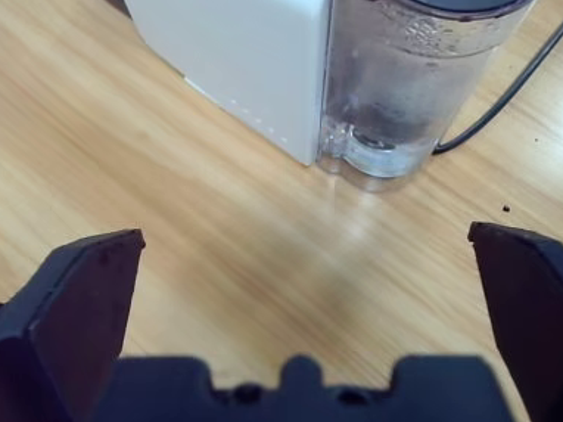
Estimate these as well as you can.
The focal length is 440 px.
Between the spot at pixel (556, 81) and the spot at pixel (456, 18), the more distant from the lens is the spot at pixel (556, 81).
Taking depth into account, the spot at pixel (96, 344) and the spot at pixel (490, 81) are 0.356 m apart.
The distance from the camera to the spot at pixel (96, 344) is 0.093 m.
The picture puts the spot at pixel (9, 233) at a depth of 0.314 m.
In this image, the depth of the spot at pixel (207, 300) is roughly 0.294 m.
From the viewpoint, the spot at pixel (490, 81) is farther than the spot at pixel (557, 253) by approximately 0.265 m.
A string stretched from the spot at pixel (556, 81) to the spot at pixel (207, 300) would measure 0.320 m.
